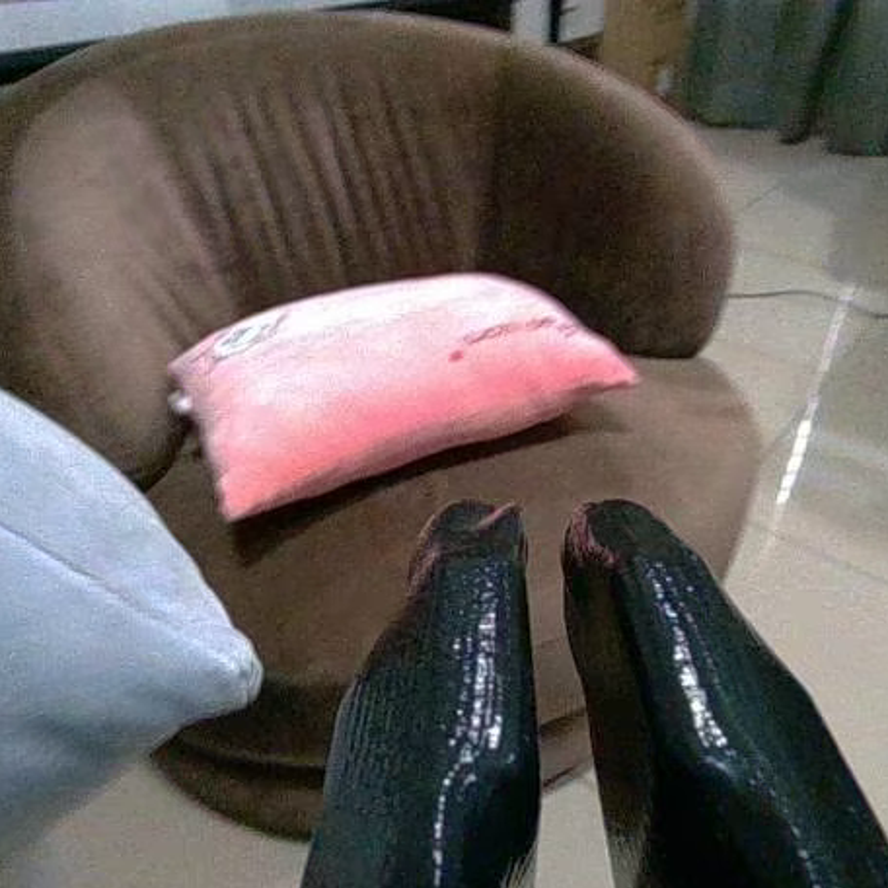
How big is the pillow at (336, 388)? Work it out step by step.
Real size: about 36.0 cm
Endpoints: (202, 431), (569, 314)
Size in the image = sqrt((569 - 202)^2 + (431 - 314)^2) = 385 px
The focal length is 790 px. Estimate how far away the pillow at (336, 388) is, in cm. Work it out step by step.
Distance = focal length * real size / size in the image = 790 * 36.0 / 385 = 73.9 cm
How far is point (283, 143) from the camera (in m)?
0.921
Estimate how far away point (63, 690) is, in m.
0.237
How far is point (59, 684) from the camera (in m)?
0.236
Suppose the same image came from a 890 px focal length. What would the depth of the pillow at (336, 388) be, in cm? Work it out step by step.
Distance = focal length * real size / size in the image = 890 * 36.0 / 385 = 83.2 cm
